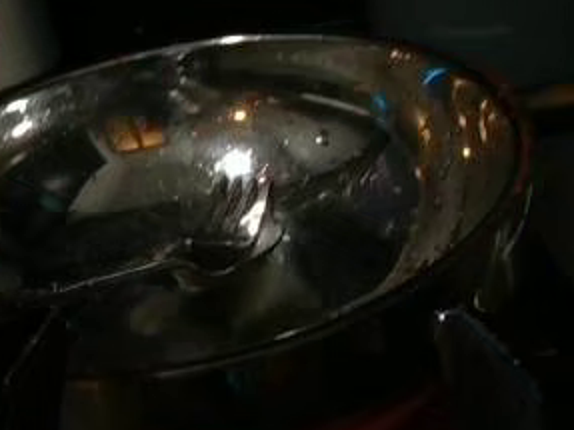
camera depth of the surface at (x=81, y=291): 202 millimetres
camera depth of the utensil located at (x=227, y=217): 224 millimetres
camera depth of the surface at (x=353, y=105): 231 millimetres
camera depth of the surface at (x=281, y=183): 228 millimetres
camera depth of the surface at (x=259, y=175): 232 millimetres
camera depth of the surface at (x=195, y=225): 223 millimetres
